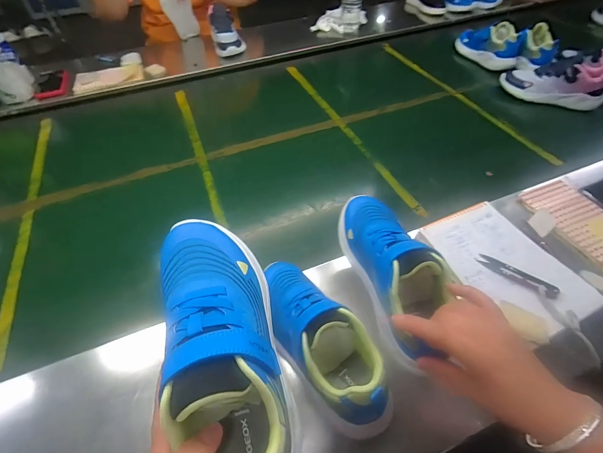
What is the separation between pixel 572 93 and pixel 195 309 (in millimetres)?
964

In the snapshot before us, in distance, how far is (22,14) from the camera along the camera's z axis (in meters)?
1.252

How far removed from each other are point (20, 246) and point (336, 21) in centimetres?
110.2

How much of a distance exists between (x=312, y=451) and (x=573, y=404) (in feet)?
0.808

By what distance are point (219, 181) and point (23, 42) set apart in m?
1.350

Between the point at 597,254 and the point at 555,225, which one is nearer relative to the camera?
the point at 597,254

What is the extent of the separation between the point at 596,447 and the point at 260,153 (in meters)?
0.693

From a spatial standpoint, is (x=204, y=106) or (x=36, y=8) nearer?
(x=204, y=106)

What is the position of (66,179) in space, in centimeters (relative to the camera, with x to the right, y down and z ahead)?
(-75.6, -15.2, 98.0)

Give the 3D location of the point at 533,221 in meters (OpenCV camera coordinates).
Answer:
(0.381, -0.009, 0.500)

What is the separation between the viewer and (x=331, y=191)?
685mm

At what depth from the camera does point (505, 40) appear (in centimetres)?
81.6

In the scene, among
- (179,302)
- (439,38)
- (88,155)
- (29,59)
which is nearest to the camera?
(179,302)

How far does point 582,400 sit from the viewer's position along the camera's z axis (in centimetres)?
24.8

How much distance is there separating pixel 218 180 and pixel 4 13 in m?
1.296

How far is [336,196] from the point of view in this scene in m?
0.672

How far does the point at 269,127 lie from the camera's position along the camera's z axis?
109.1 centimetres

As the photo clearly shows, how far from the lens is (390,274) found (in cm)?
31.1

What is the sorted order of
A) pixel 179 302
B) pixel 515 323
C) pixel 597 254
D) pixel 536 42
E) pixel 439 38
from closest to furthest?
pixel 179 302
pixel 515 323
pixel 597 254
pixel 536 42
pixel 439 38

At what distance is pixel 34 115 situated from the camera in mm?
859

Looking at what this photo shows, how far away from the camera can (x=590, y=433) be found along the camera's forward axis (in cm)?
23.5

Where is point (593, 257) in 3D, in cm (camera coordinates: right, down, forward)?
(43.3, 4.6, 45.2)

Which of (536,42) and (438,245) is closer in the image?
(438,245)
